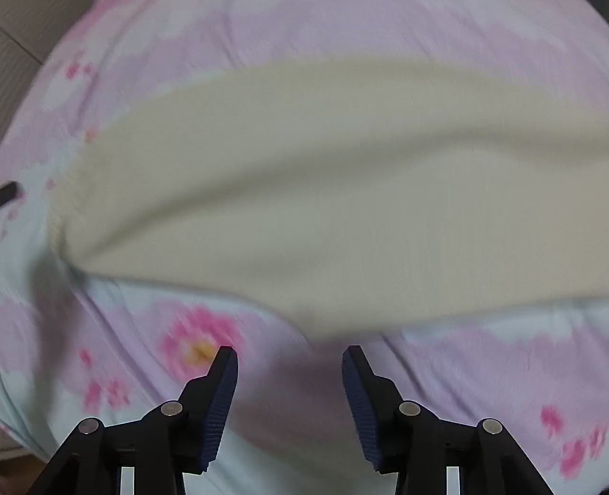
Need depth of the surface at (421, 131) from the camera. Around 8.6 inches.
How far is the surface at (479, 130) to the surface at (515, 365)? I'd say 7.9 inches.
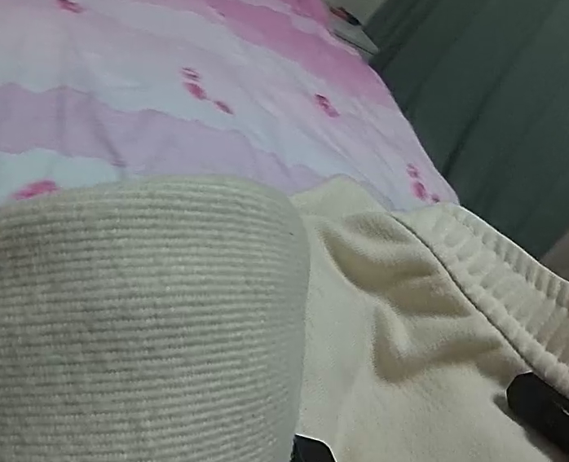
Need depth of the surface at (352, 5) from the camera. Around 99.7 inches.
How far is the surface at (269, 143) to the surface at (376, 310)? I'd say 24.4 inches.
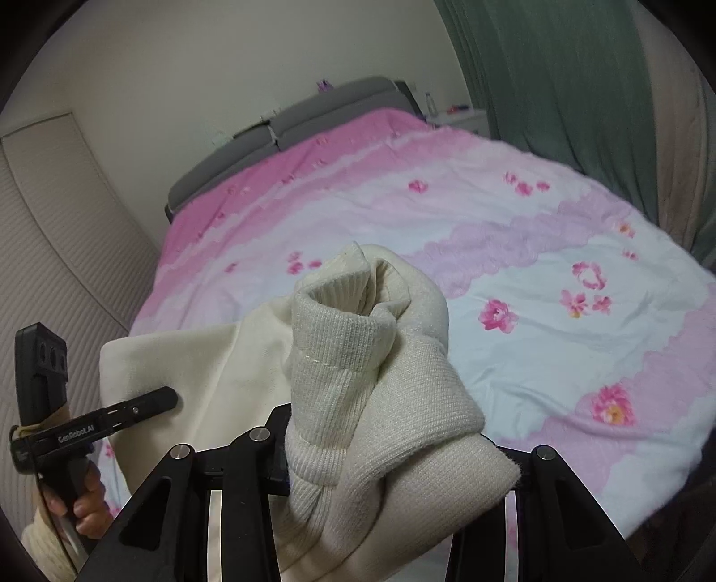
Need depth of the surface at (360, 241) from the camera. Around 23.1 inches.
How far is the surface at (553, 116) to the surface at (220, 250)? I'd say 70.6 inches.
